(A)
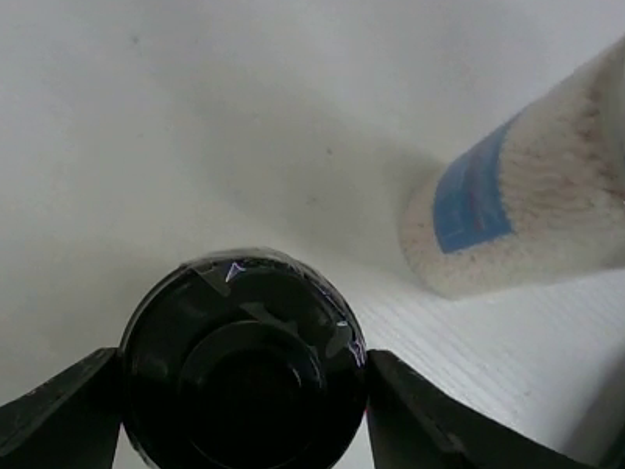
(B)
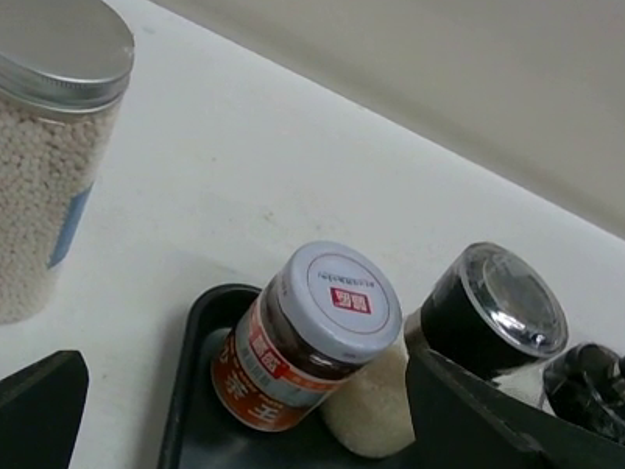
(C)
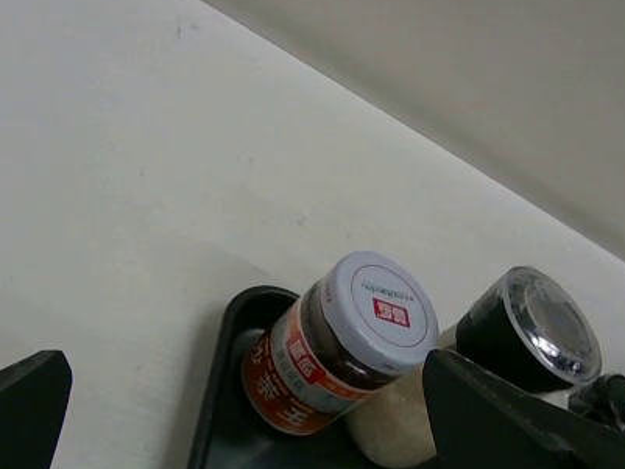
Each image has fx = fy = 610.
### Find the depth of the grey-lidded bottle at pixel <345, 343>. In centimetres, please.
Looks like 26.8 cm.

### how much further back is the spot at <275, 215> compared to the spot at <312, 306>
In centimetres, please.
Depth difference is 14.6 cm.

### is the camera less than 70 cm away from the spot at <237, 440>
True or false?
true

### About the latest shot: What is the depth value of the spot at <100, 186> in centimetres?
Around 35.6 cm.

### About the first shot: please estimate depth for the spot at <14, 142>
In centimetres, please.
Estimated at 25.0 cm.

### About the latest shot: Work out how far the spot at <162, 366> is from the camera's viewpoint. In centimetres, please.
Somewhere near 30.6 cm.

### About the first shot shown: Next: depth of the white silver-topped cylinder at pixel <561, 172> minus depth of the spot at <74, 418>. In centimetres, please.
Depth difference is 5.8 cm.

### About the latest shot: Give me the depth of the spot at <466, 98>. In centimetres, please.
Roughly 64.2 cm.

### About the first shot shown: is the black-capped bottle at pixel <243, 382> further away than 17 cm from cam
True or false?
false

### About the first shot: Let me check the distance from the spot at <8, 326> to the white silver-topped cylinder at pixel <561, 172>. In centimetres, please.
Looks like 20.7 cm.

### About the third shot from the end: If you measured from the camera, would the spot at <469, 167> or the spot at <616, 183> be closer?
Pretty sure it's the spot at <616, 183>.

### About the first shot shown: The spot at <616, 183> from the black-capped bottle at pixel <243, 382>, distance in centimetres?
Roughly 9.8 cm.

